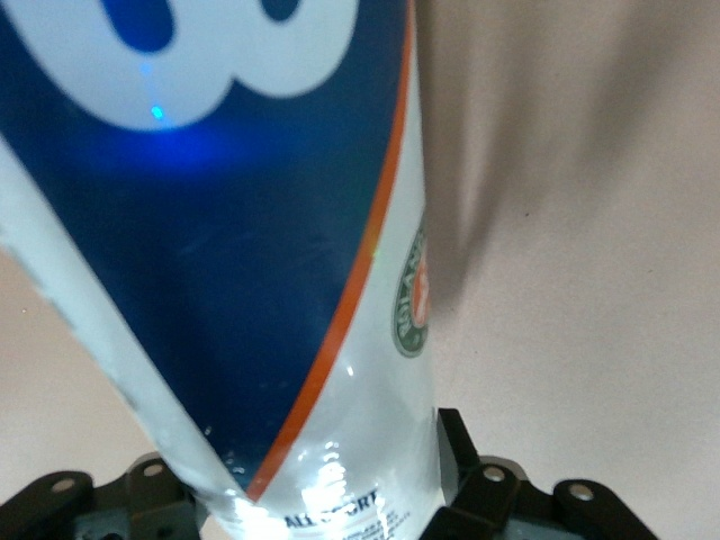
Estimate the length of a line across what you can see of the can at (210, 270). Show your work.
Real span ~ 7.2 cm
Edge pixels: (28, 270), (425, 270)
Apparent span = 425 - 28 = 397 px
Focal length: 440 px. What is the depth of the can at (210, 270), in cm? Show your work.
Depth = focal length * real span / apparent span = 440 * 7.2 / 397 = 8.0 cm
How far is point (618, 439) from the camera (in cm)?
24.4
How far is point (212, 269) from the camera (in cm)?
7.0
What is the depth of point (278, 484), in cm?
10.0
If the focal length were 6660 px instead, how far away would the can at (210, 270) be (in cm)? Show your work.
Depth = focal length * real span / apparent span = 6660 * 7.2 / 397 = 120.8 cm
